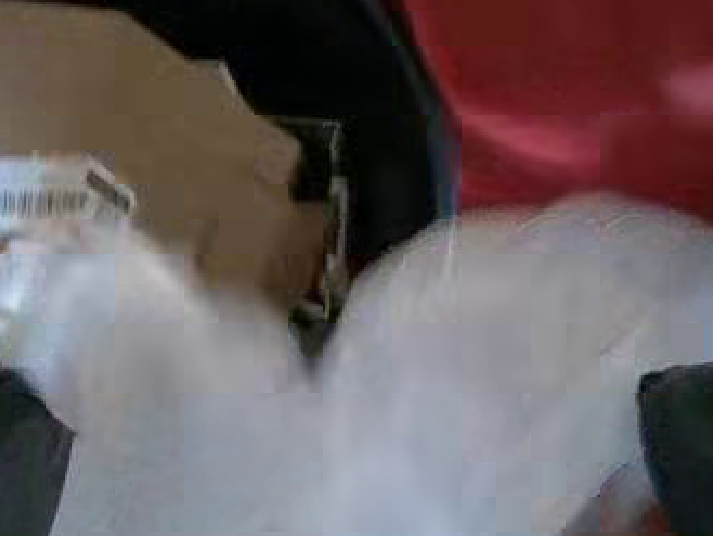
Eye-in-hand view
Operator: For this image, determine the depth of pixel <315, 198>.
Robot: around 44.0 centimetres
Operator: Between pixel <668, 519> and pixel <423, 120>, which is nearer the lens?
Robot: pixel <668, 519>
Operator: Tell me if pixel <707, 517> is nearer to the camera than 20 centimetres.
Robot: yes
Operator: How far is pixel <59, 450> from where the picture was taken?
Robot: around 9.7 centimetres
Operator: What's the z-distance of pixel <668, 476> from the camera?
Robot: around 9.2 centimetres
